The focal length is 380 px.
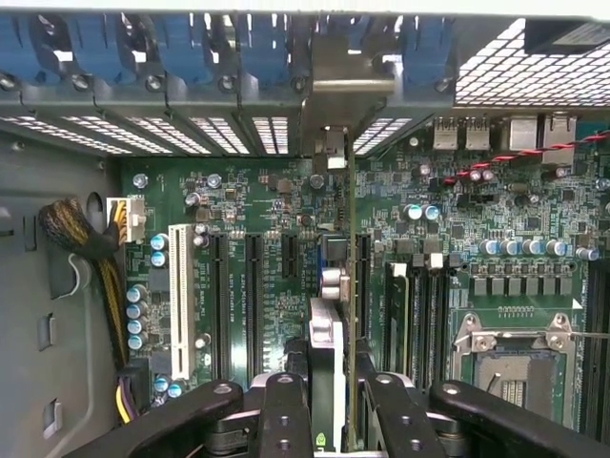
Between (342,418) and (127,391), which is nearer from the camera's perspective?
(342,418)

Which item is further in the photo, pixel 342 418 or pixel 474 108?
pixel 474 108

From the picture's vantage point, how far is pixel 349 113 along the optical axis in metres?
0.116

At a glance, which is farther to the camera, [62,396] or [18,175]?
[62,396]

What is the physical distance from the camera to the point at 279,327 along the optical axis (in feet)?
0.720

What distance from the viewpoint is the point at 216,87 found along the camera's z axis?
104mm

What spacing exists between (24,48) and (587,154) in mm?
268

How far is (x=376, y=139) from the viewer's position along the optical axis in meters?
0.158

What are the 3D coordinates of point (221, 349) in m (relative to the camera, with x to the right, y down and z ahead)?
(-0.048, 0.067, 0.218)

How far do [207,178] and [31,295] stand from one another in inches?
3.97

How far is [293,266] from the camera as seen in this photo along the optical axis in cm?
21.3

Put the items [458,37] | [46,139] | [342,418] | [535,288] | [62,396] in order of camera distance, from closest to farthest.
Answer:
[458,37], [342,418], [46,139], [62,396], [535,288]

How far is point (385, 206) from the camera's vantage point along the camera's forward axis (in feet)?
0.712

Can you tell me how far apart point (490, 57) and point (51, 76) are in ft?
0.428

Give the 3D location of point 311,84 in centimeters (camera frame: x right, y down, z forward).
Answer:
(0.2, -4.0, 10.1)

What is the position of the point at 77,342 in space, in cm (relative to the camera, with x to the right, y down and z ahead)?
(-11.0, 5.2, 18.0)

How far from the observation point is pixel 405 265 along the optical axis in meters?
0.201

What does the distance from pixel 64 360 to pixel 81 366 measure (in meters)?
0.016

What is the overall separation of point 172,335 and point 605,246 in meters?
0.256

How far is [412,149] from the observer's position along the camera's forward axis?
21.3cm

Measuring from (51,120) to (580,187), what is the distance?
266 mm

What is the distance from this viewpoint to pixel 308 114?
0.117 meters

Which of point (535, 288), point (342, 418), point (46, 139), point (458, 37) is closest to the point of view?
point (458, 37)
